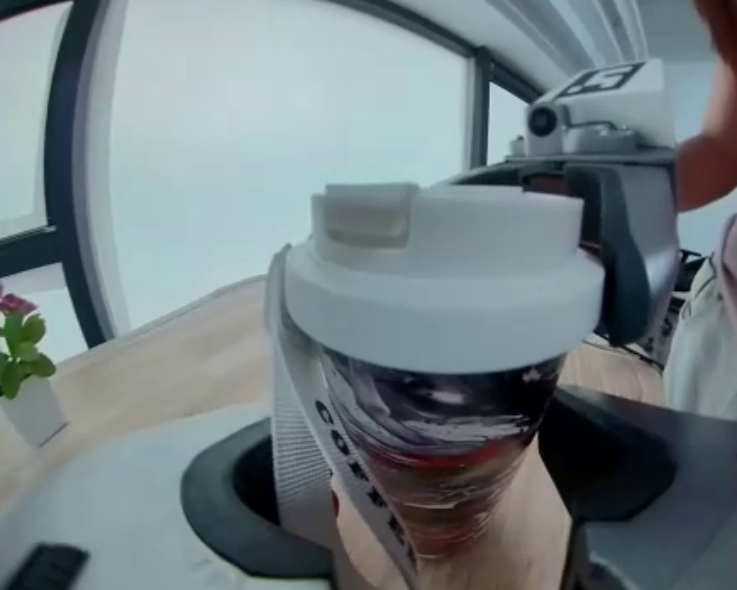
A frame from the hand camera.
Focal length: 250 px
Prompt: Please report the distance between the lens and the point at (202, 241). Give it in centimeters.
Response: Approximately 80.3 centimeters.

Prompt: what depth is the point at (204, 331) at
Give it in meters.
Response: Approximately 0.394 meters.

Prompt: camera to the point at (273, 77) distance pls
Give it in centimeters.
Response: Approximately 70.0 centimeters.

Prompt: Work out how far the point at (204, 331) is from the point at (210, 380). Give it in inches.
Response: Approximately 5.3 inches.

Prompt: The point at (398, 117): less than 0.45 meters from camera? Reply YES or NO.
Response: NO.

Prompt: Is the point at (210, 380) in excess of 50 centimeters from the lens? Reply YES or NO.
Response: NO.

